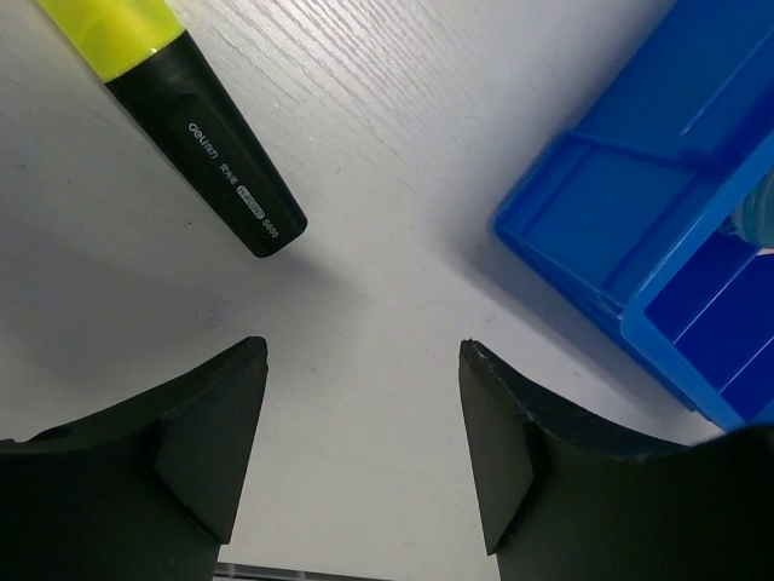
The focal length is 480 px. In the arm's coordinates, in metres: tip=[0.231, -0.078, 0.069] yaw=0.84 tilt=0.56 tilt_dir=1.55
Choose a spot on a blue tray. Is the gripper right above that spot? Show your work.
Blue tray: at (617, 212)
Spot straight below the gripper: (303, 269)
Offset right in the image ≈ 0.106 m
Offset up in the image ≈ 0.028 m
Image right, in the arm's axes = (cos(yaw), sin(yaw)) = (cos(0.84), sin(0.84)) = (0.667, 0.745)
Image up, in the arm's axes = (-sin(yaw), cos(yaw)) = (-0.745, 0.667)
Move = offset right × image right + offset up × image up = 0.106 × (0.667, 0.745) + 0.028 × (-0.745, 0.667) = (0.050, 0.098) m
New position = tip + move = (0.231, -0.078) + (0.050, 0.098) = (0.281, 0.020) m
Distance to move = √(0.050² + 0.098²) = 0.110 m
Lined up (within 0.02 m)? 0.110 ≥ 0.02, so no
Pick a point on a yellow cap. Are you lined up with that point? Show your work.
Yellow cap: at (116, 33)
Spot straight below the gripper: (303, 269)
Offset right in the image ≈ -0.048 m
Offset up in the image ≈ 0.087 m
Image right, in the arm's axes = (cos(yaw), sin(yaw)) = (cos(0.84), sin(0.84)) = (0.667, 0.745)
Image up, in the arm's axes = (-sin(yaw), cos(yaw)) = (-0.745, 0.667)
Move = offset right × image right + offset up × image up = -0.048 × (0.667, 0.745) + 0.087 × (-0.745, 0.667) = (-0.097, 0.022) m
New position = tip + move = (0.231, -0.078) + (-0.097, 0.022) = (0.134, -0.056) m
Distance to move = √((-0.097)² + 0.022²) = 0.099 m
Lined up (within 0.02 m)? 0.099 ≥ 0.02, so no
